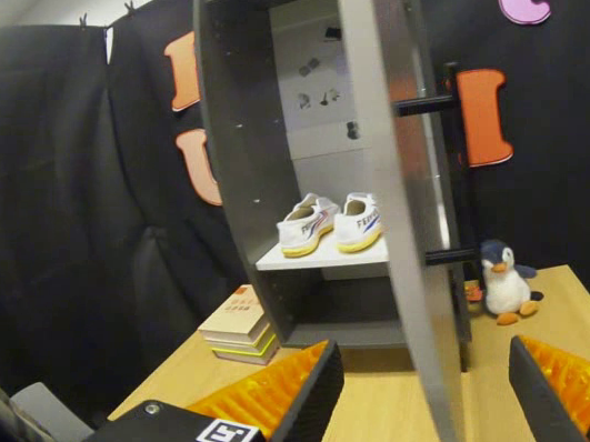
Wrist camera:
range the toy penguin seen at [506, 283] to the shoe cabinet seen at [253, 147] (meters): 0.634
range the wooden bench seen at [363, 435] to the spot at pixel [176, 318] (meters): 0.966
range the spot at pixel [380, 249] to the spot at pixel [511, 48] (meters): 0.719
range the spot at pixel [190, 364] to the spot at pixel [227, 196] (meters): 0.591
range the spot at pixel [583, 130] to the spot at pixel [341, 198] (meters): 0.691
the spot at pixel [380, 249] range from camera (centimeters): 58.8
